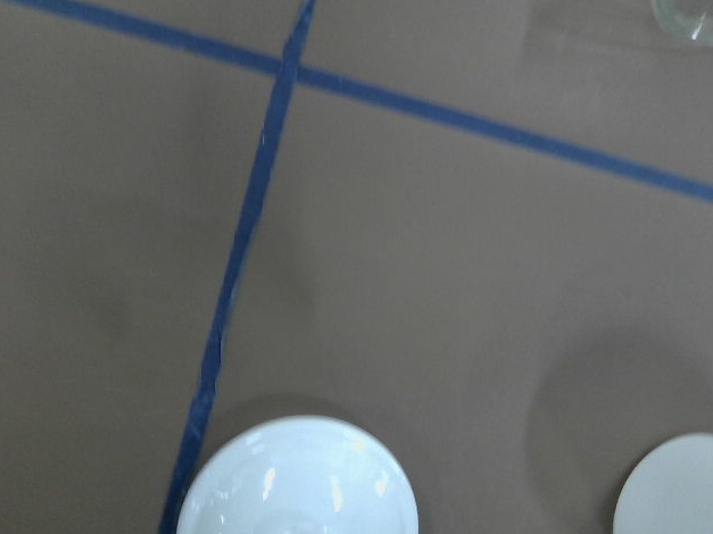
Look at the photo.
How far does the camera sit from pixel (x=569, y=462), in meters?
Roughly 0.270 m from the viewpoint.
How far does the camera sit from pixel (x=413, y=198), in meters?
Roughly 0.261 m from the viewpoint.
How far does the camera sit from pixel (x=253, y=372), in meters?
Roughly 0.246 m from the viewpoint.
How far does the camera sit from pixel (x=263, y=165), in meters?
Roughly 0.250 m from the viewpoint.
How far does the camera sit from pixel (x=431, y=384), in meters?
Roughly 0.259 m from the viewpoint.
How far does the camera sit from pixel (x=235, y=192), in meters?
Roughly 0.248 m from the viewpoint.
